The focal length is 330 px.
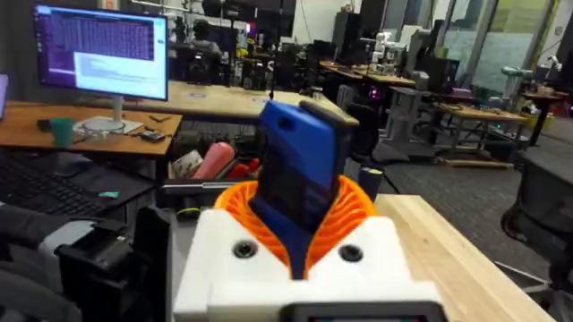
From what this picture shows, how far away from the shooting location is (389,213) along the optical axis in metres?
0.939

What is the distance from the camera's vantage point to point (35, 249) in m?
0.342

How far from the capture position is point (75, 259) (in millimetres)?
325
